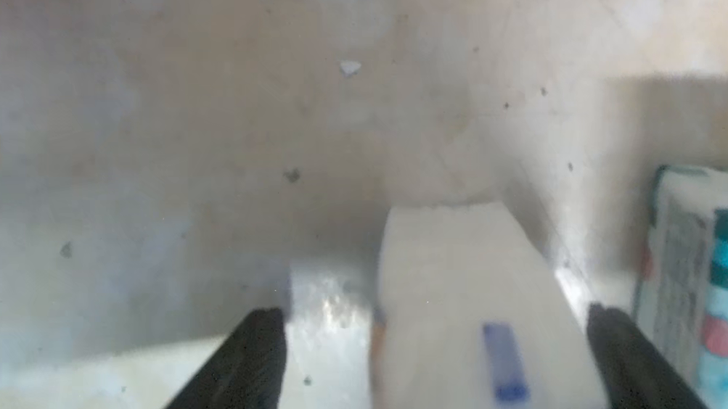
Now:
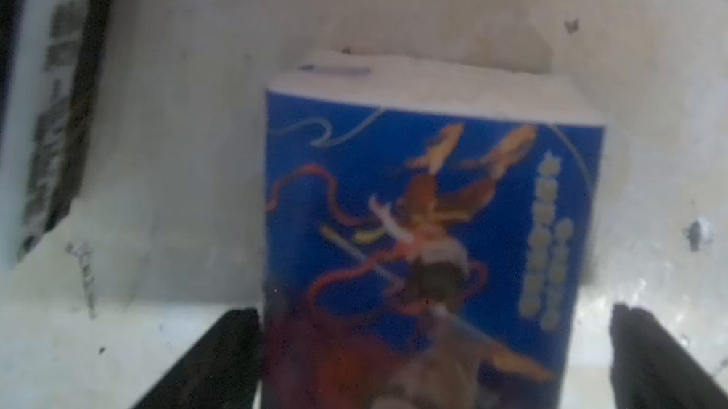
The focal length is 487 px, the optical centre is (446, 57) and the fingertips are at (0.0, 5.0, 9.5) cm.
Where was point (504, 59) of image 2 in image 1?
[232, 220]
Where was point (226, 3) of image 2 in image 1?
out of view
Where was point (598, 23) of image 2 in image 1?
[317, 167]
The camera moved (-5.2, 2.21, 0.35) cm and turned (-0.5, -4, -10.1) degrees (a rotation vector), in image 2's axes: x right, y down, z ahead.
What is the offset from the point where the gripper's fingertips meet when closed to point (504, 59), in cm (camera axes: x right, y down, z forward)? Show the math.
Same point in image 1: (232, 220)
Lens distortion: small
Corrected for the turn = (232, 220) rotated by (0.5, 4, 10.1) degrees = (248, 175)
Parallax in x = 248 − 504 = -256 px
Pixels from centre = 248 − 446 = -198 px
Depth = (focal length × move right − pixels from centre × move ahead) ÷ parallax = (487 × (-5.2) − (-198) × 0.35) ÷ (-256) = (-2532.4 − (-69.3)) ÷ (-256) = -2463.1 ÷ (-256) = 9.6 cm
Right of the camera = (x − centre x) × depth ÷ focal length = (504 − 446) × 9.6 ÷ 487 = 1.1 cm
Down from the camera = (y − centre y) × depth ÷ focal length = (59 − 57) × 9.6 ÷ 487 = 0.0 cm
Offset = (right, down, depth) − fingertips = (1.1, 0.0, 9.6) − (0.0, 5.0, 9.5) = (1.1, -5.0, 0.1) cm
If I closed now, would that point be between the fingertips? no
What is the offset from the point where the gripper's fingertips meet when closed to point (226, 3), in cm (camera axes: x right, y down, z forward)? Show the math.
Same point in image 1: out of view, so can't triangulate
Depth ≈ 9.4 cm
Right of the camera = (x − centre x) × depth ÷ focal length = (226 − 446) × 9.4 ÷ 487 = -4.2 cm
Down from the camera = (y − centre y) × depth ÷ focal length = (3 − 57) × 9.4 ÷ 487 = -1.0 cm
Offset = (right, down, depth) − fingertips = (-4.2, -1.0, 9.4) − (0.0, 5.0, 9.5) = (-4.2, -6.0, -0.1) cm
If I closed now, would that point be between the fingertips? no
